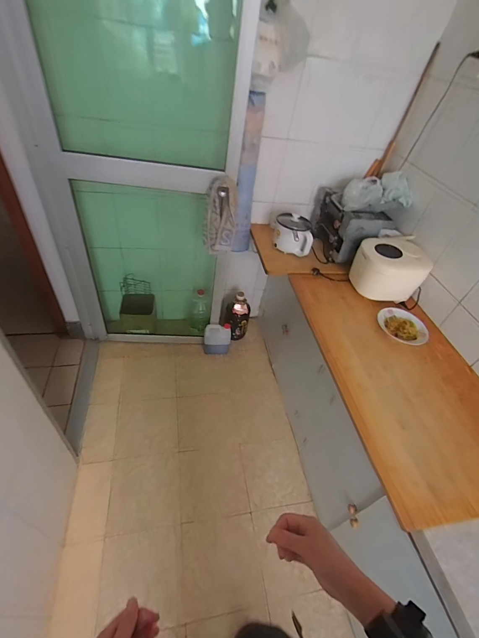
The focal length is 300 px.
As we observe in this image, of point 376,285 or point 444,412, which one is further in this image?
point 376,285

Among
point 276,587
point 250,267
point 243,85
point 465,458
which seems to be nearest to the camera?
point 465,458

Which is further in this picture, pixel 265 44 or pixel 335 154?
pixel 335 154

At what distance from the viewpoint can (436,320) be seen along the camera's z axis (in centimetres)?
132.6

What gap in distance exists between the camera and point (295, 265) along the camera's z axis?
146.4 cm

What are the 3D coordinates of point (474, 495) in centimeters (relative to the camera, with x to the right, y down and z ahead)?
(65.1, 48.9, 84.2)

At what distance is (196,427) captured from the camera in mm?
1589

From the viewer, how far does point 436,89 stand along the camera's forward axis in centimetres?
124.4

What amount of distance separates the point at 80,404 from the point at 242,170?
140.6cm

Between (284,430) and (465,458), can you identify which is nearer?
(465,458)

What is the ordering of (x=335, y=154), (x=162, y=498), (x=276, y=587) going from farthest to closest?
(x=335, y=154), (x=162, y=498), (x=276, y=587)

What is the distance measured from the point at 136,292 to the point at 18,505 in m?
1.158

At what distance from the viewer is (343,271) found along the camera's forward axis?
1.481m

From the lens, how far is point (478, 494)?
2.769ft

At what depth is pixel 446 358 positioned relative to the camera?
120.6cm

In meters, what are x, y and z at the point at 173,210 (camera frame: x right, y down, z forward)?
(-0.350, -0.575, 1.609)

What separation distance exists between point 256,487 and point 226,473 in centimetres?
15.5

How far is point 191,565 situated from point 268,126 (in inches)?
74.50

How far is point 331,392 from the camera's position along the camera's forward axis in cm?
127.1

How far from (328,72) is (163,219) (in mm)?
1040

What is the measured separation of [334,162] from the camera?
156.8 centimetres

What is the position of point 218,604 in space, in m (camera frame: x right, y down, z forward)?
(-0.077, 1.061, 1.128)

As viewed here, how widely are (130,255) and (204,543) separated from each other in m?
1.426
